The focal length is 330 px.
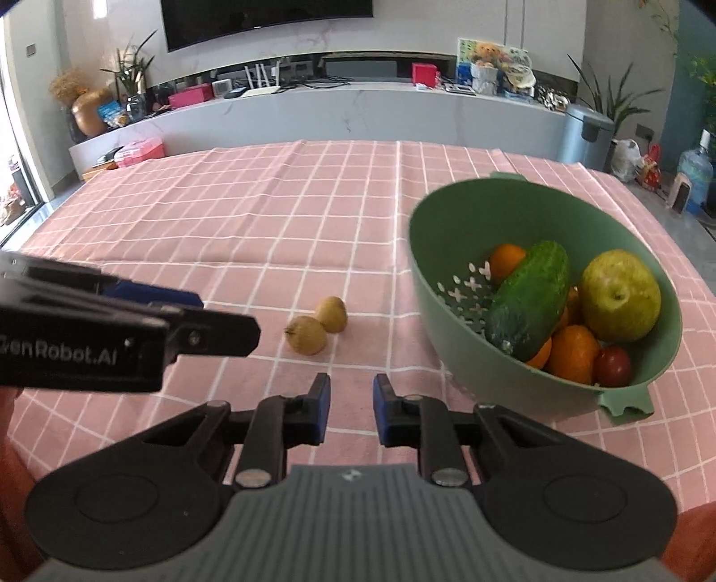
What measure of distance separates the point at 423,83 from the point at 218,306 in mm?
1723

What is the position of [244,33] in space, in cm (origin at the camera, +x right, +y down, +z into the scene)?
(-62.8, -155.3, 138.2)

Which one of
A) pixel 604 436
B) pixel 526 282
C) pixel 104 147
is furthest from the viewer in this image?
pixel 104 147

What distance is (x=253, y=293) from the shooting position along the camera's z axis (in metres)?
0.282

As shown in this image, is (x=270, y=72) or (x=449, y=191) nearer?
(x=449, y=191)

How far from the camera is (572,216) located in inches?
9.30

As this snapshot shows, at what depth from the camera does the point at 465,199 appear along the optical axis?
247mm

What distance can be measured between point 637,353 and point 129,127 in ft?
8.179

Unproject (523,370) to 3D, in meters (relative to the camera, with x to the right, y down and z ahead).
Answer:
(0.072, 0.028, 0.127)

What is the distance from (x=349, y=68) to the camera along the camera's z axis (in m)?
1.569

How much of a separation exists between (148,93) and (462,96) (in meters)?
2.027

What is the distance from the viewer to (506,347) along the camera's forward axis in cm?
12.7

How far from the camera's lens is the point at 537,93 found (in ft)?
4.531

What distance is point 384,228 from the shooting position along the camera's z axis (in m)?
0.341

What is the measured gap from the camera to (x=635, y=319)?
14.8 centimetres

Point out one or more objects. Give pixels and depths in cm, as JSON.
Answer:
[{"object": "red tomato", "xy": [613, 366], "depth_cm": 15.8}, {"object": "yellow pear", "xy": [622, 302], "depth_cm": 15.1}, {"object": "green bowl", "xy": [492, 215], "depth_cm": 26.0}, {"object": "long counter", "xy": [358, 107], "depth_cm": 147.9}, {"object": "cloth", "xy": [223, 223], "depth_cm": 36.7}, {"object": "cucumber", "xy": [530, 300], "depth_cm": 13.4}]

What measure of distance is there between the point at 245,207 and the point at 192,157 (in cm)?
30.0

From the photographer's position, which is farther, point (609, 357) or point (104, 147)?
point (104, 147)
